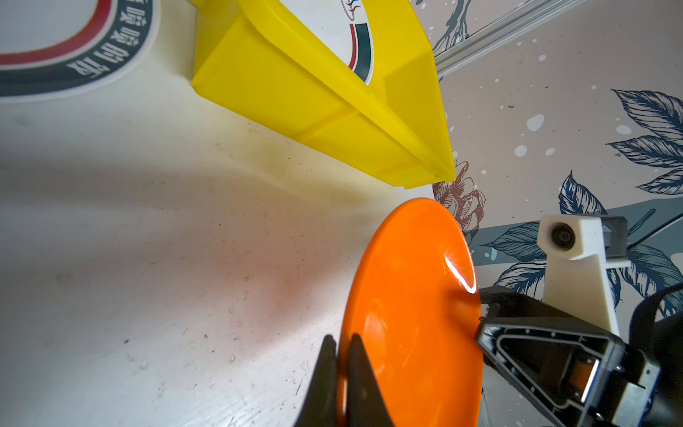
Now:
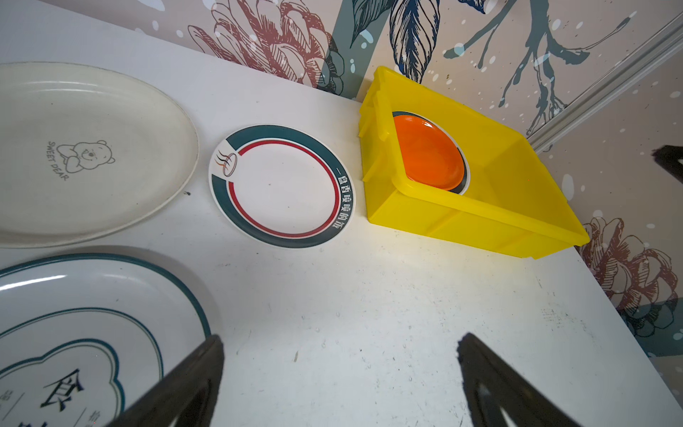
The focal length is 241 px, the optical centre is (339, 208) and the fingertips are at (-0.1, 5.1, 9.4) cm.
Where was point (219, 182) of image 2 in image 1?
out of view
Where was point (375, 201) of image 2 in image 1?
[207, 47]
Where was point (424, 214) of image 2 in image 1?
[301, 99]
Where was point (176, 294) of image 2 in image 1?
out of view
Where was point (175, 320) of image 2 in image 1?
out of view
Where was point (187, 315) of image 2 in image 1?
out of view
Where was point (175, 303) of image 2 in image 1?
out of view
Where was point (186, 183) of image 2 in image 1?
out of view
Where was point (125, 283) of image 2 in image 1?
out of view
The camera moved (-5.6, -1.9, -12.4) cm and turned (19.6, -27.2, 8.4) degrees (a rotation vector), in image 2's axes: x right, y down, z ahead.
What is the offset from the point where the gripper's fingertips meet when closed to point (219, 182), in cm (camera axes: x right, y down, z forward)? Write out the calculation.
Same point in image 1: out of view, so can't triangulate
Depth by eye ≈ 26.5 cm
Right of the camera ≈ -13.3 cm
Down from the camera ≈ -2.6 cm
Offset = (right, down, depth) - fingertips = (-13.3, -2.6, 26.5) - (-0.1, 5.1, 9.4) = (-13.2, -7.7, 17.1) cm
Is that point where the fingertips would close? no
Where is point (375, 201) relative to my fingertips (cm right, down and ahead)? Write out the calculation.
Same point in image 1: (207, 47)
Lens distortion: small
Corrected for the turn = (207, 47) rotated by (-19.6, 27.2, -8.4) degrees = (330, 168)
Parallax in x = 330 - 375 = -45 px
Pixels from centre = 330 - 339 = -9 px
Depth = (focal length * move right - pixels from centre * move ahead) / parallax = (241 * (-5.6) - (-9) * (-12.4)) / (-45) = (-1349.6 - 111.6) / (-45) = -1461.2 / (-45) = 32.5 cm
Right of the camera = (x - centre x) * depth / focal length = (375 - 339) * 32.5 / 241 = 4.9 cm
Down from the camera = (y - centre y) * depth / focal length = (201 - 208) * 32.5 / 241 = -0.9 cm
Offset = (right, down, depth) - fingertips = (4.9, -0.9, 32.5) - (-0.1, 5.1, 9.4) = (5.0, -6.0, 23.1) cm
Is that point where the fingertips would close? no
